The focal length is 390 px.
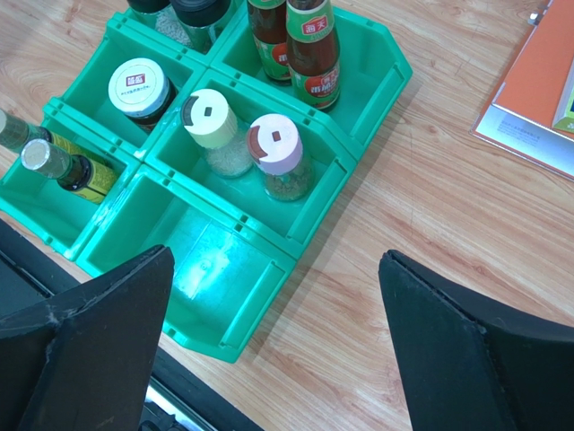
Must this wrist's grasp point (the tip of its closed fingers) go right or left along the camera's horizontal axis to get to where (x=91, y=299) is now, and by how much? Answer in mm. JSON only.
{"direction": "left", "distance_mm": 42}

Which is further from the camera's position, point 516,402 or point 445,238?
point 445,238

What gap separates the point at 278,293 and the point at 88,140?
0.256 meters

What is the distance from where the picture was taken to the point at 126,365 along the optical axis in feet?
0.350

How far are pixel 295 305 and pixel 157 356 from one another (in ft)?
0.562

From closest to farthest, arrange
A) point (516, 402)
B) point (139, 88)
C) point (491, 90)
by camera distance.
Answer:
1. point (516, 402)
2. point (139, 88)
3. point (491, 90)

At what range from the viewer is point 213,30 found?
413mm

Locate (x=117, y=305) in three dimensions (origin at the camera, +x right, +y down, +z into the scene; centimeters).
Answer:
(-4.4, 2.4, 10.0)

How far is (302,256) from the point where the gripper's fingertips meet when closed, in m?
0.278

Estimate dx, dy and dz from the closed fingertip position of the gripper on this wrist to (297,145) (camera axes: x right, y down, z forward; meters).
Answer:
(0.014, -0.078, 0.191)

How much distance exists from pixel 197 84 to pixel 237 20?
0.083 meters

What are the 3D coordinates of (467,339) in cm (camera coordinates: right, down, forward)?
(3.8, 2.6, 8.2)

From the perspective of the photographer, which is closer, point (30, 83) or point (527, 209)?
point (527, 209)

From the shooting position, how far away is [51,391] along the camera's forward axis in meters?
0.071

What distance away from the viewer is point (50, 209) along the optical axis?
0.474 meters

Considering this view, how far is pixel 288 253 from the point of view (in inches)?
15.13

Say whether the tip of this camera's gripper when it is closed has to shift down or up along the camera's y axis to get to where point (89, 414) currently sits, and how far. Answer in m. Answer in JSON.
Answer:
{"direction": "down", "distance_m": 0.029}

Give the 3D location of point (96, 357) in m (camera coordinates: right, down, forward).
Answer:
(-0.045, 0.033, 0.089)

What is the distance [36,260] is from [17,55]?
0.304 meters

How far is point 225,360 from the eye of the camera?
37.2 centimetres

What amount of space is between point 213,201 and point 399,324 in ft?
0.880

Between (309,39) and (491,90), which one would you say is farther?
(491,90)

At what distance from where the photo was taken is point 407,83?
45.4cm

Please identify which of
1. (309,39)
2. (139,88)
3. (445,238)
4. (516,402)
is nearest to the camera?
(516,402)

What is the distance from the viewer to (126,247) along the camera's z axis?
16.52 inches

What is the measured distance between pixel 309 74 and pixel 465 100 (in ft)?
0.628

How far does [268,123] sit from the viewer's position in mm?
344
